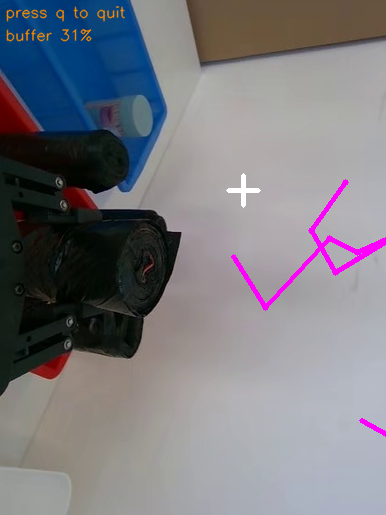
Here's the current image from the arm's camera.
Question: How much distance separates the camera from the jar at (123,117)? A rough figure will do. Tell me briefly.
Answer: Somewhere near 0.39m.

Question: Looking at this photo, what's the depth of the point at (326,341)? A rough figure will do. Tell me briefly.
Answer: Roughly 0.36m.

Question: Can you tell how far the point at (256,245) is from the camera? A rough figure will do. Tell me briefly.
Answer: Estimated at 0.46m.

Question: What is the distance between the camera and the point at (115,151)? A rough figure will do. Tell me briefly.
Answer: Estimated at 0.22m.

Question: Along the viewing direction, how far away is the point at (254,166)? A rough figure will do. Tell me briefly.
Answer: Approximately 0.55m.

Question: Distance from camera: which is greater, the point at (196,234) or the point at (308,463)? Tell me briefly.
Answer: The point at (196,234), I'd say.

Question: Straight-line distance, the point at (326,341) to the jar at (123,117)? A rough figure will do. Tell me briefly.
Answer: I'd say 0.35m.

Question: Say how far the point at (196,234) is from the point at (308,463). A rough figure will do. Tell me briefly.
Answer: Just about 0.32m.

